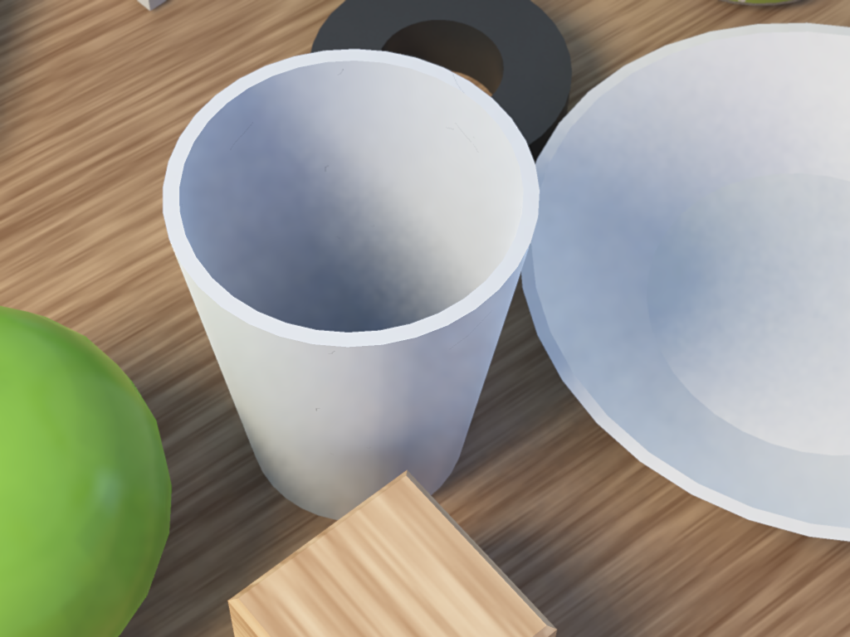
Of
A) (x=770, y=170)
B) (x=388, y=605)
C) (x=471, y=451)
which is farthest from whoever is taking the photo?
(x=770, y=170)

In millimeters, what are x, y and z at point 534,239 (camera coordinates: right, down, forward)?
(25, -18, 386)

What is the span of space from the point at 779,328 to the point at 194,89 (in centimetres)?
16.4

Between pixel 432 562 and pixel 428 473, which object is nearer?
pixel 432 562

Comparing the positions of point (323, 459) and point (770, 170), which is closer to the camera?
point (323, 459)

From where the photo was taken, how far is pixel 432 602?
314 mm

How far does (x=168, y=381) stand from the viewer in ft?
1.28

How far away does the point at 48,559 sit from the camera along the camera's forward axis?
0.30 m

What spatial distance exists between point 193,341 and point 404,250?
0.06 m

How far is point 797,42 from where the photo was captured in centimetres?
42.4

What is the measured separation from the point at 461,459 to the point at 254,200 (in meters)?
0.08

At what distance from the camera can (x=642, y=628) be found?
1.179 feet

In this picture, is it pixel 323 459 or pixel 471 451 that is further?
pixel 471 451

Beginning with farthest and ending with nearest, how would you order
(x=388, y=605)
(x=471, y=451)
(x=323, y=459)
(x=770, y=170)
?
1. (x=770, y=170)
2. (x=471, y=451)
3. (x=323, y=459)
4. (x=388, y=605)

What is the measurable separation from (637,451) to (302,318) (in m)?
0.08

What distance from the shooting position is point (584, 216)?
401 millimetres

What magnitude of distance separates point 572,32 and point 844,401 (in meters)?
0.13

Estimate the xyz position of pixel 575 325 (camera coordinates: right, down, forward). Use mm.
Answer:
(34, 2, 380)

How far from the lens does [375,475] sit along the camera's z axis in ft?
1.14

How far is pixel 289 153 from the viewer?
0.34 meters

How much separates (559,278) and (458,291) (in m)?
0.03

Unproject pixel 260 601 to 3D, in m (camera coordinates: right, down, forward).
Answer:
(-0.031, 0.053, 0.314)

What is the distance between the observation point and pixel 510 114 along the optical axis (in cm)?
41.4
